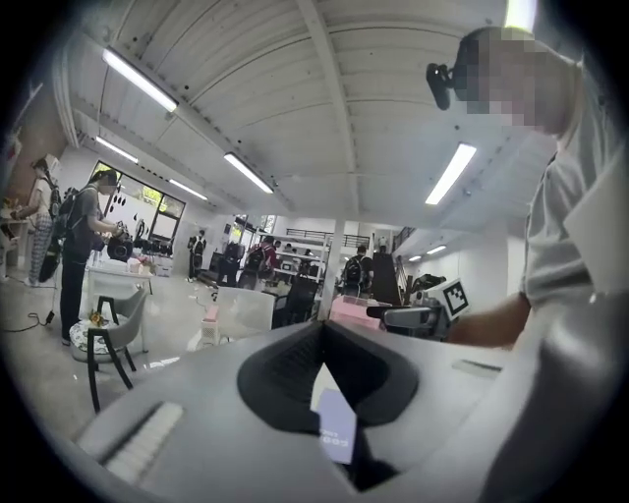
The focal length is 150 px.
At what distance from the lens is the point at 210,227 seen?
457.1cm

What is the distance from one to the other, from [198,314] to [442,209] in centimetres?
523.9

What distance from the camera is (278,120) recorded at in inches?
59.82

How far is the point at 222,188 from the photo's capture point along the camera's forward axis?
360.1 cm

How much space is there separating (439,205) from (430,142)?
66.15 inches

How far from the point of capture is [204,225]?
14.387ft

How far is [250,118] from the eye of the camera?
4.869 ft

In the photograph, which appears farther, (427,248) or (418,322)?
(427,248)

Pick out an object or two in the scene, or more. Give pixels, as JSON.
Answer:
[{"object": "notebook", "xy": [338, 427]}]

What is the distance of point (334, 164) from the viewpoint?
7.309 feet

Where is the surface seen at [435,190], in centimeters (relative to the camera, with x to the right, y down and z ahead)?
(157.7, -79.0, 158.0)

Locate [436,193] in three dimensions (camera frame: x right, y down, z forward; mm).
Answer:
(1629, -769, 1621)

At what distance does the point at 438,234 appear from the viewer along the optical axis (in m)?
3.590

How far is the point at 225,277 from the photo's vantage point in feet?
10.059

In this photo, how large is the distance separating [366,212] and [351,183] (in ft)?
4.503

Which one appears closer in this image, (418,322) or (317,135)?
(418,322)

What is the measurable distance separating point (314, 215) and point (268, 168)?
1.799 metres

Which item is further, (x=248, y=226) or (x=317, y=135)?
(x=248, y=226)
